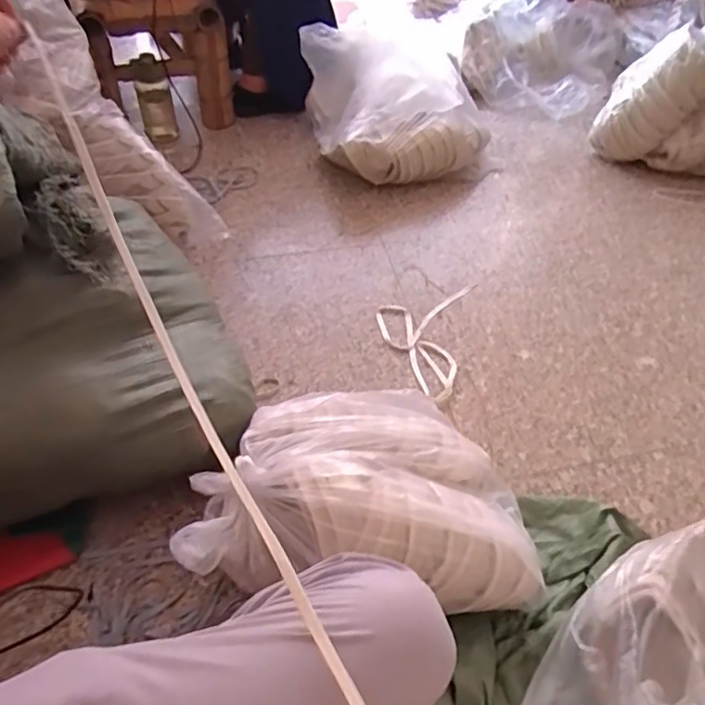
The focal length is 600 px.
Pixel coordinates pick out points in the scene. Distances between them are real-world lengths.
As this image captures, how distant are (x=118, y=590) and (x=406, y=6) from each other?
214.9 cm

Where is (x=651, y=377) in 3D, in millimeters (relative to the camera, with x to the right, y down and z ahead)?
(550, 45, 1107)

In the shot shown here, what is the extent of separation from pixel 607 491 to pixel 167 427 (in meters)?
0.679

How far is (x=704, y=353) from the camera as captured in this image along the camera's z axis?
115.8 cm

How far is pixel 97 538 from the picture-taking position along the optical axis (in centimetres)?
85.9

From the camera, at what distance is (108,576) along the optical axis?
829 millimetres

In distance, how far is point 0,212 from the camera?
0.599 meters

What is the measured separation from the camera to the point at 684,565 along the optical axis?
0.656 meters

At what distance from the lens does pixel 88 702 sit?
1.155 feet

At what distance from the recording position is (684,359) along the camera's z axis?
3.742 ft

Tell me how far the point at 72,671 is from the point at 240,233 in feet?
3.443

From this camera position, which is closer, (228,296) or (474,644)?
(474,644)

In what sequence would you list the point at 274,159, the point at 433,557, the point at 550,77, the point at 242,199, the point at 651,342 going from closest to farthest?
the point at 433,557, the point at 651,342, the point at 242,199, the point at 274,159, the point at 550,77

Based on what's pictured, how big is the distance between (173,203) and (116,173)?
0.364ft

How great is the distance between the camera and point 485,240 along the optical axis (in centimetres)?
137.3

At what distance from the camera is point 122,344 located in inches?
30.33

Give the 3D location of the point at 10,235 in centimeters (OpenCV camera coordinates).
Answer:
(-36.2, -12.4, 63.7)

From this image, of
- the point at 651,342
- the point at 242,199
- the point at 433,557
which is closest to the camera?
the point at 433,557

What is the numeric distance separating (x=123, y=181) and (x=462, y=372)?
70.0 centimetres

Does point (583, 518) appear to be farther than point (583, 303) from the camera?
No

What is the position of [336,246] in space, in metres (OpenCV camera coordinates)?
(-0.036, -0.233, 1.322)

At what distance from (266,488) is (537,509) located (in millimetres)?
435

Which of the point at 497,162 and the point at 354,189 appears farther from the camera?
the point at 497,162
